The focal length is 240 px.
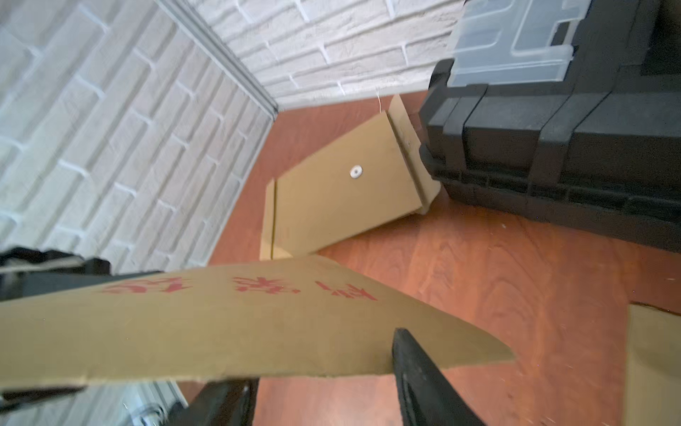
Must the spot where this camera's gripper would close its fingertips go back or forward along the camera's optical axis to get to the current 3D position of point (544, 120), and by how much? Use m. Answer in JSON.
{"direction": "forward", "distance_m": 0.071}

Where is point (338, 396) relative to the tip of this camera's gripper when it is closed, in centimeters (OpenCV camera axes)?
(1.3, 19.6, 24.3)

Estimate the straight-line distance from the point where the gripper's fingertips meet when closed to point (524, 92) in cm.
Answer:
21.5

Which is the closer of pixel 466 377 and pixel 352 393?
pixel 466 377

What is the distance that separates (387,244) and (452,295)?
0.110 metres

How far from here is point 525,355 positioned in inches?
9.91

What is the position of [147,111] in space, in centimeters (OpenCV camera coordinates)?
(-42.3, -21.3, 55.8)

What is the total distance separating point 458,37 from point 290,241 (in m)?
0.378

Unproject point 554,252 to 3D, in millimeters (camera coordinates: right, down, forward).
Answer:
(255, 46, 268)

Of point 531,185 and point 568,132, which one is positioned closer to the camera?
point 568,132

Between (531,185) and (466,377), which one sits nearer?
(531,185)

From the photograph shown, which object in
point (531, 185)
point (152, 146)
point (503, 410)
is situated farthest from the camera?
point (152, 146)

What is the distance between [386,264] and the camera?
37.0 centimetres

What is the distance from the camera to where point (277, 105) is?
78.0 centimetres

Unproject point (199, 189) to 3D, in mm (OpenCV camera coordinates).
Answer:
(-359, -50, 663)

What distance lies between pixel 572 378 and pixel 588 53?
26.6 cm

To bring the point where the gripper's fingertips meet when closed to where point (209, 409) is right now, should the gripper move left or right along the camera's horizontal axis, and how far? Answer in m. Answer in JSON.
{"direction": "left", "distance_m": 0.031}

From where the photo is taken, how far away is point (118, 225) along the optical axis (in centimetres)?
54.1

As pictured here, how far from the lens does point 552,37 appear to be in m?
0.181

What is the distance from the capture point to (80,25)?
0.468 m

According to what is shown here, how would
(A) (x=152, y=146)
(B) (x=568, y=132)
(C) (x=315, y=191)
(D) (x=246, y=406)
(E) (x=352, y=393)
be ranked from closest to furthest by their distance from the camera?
1. (D) (x=246, y=406)
2. (B) (x=568, y=132)
3. (E) (x=352, y=393)
4. (C) (x=315, y=191)
5. (A) (x=152, y=146)

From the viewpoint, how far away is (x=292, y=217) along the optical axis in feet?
1.632

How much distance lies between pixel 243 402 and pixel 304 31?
58.7cm

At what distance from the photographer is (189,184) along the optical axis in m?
0.644

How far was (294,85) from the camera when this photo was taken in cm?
66.9

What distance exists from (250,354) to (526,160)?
0.797 ft

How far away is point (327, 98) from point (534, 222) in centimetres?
52.1
